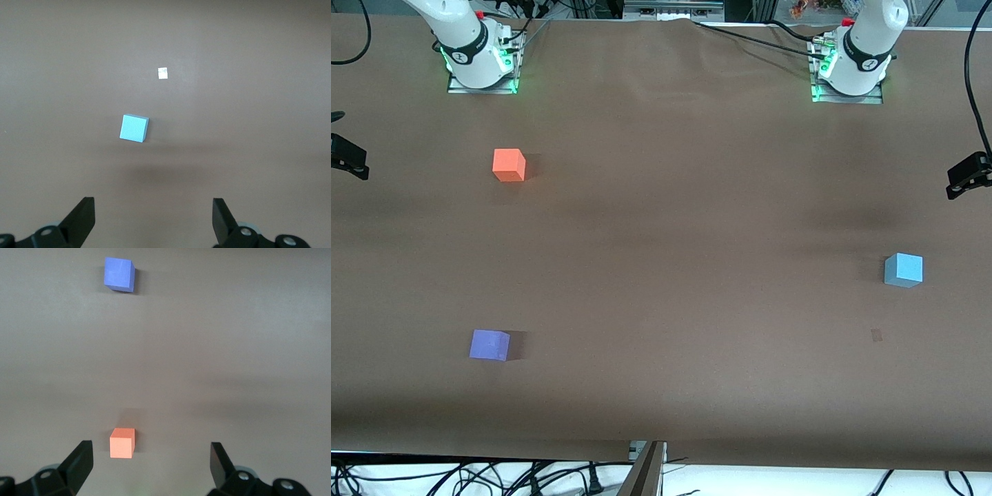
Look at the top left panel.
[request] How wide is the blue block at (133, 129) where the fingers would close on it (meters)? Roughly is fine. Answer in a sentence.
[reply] The blue block at (133, 129) has a width of 0.07 m.
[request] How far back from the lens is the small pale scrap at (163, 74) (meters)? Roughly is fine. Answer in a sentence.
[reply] The picture puts the small pale scrap at (163, 74) at a depth of 0.55 m.
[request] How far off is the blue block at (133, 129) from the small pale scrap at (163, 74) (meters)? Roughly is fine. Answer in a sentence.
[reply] The 3D distance between the small pale scrap at (163, 74) and the blue block at (133, 129) comes to 0.17 m.
